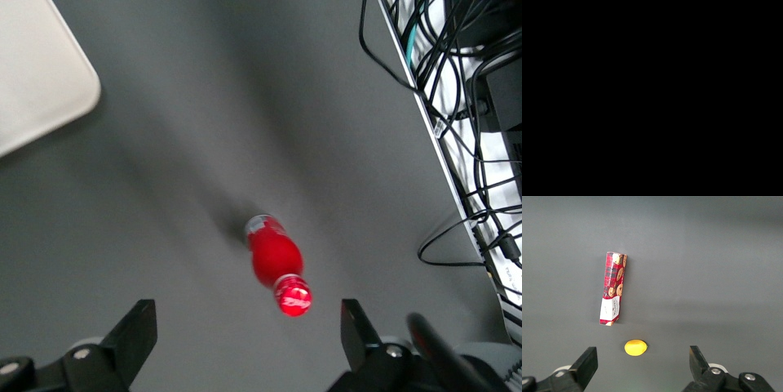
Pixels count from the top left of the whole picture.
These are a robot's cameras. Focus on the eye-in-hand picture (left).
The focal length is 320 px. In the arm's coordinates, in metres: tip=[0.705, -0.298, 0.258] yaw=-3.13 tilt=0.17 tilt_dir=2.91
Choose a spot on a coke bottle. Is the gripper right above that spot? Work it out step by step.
Coke bottle: at (276, 263)
Spot straight below the gripper: (225, 207)
Error right in the image: about 0.039 m
Error up in the image: about -0.028 m
Image right, in the arm's axes = (cos(yaw), sin(yaw)) = (cos(-3.13), sin(-3.13)) = (-1.000, -0.012)
Image up, in the arm's axes = (-sin(yaw), cos(yaw)) = (0.012, -1.000)
Move = error right * image right + error up * image up = 0.039 * (-1.000, -0.012) + (-0.028) * (0.012, -1.000) = (-0.039, 0.028) m
Goal = tip + move = (0.705, -0.298) + (-0.039, 0.028) = (0.666, -0.270) m
Distance to move = sqrt((-0.039)^2 + 0.028^2) = 0.048 m
Lined up (within 0.02 m)? 0.048 >= 0.02, so no
